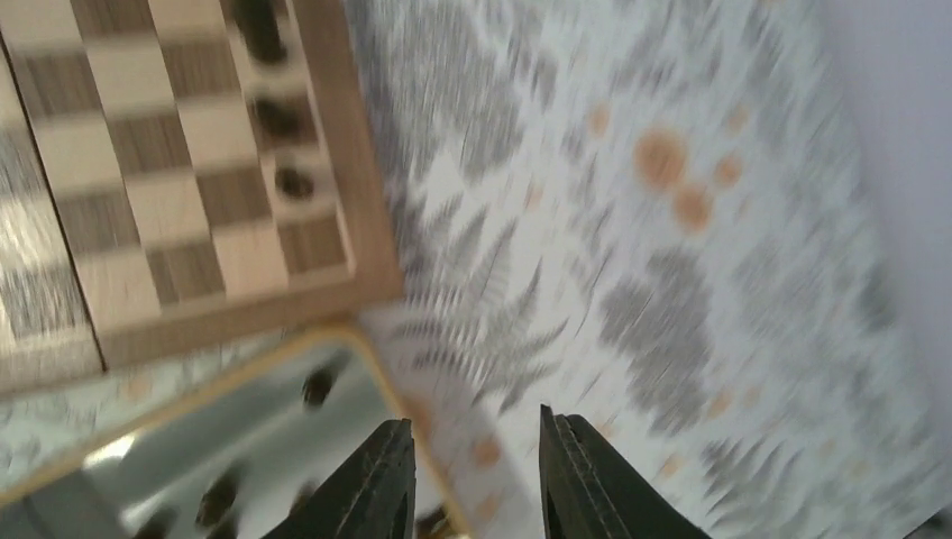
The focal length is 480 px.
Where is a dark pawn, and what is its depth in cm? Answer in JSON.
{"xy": [272, 49], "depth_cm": 23.4}
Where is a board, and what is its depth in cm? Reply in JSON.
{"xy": [222, 216], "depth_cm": 23.2}
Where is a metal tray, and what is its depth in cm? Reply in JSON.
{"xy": [256, 437], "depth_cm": 26.3}
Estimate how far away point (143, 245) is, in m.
0.224
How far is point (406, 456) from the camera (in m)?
0.088
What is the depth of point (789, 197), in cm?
35.1
